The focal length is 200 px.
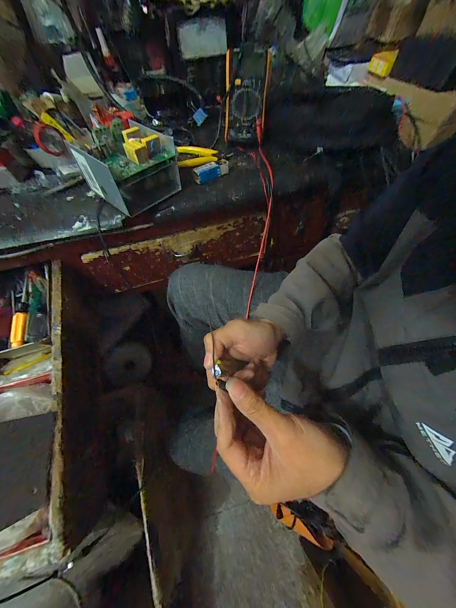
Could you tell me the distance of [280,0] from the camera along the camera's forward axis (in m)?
0.453

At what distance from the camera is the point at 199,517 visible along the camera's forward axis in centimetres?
54.8

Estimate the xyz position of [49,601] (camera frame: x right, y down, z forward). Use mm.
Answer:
(-316, 526, 357)

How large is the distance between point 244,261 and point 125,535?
0.697 meters

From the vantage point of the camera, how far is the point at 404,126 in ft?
1.260

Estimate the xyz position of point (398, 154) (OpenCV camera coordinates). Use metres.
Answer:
(0.340, -0.297, 0.403)

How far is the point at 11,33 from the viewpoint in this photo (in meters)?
0.489

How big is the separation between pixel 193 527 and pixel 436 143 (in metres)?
1.015

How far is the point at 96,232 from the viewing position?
338mm

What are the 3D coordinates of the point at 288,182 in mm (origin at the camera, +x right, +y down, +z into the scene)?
(132, -267, 442)

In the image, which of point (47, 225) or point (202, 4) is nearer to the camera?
point (47, 225)

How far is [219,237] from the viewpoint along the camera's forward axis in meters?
0.442

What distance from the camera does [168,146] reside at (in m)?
0.310

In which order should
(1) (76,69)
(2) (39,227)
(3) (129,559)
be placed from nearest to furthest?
(2) (39,227)
(3) (129,559)
(1) (76,69)

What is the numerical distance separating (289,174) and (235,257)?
20.9 cm

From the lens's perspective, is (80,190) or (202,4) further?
(202,4)

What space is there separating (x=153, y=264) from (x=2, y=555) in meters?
0.452

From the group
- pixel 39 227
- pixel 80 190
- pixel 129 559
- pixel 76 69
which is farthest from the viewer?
pixel 76 69

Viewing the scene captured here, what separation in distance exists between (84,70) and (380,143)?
0.746 m

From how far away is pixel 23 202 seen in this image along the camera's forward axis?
364 mm

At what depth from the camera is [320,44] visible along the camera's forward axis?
1.469ft

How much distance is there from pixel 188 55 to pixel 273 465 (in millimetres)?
900

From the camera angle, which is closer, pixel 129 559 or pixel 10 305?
pixel 10 305
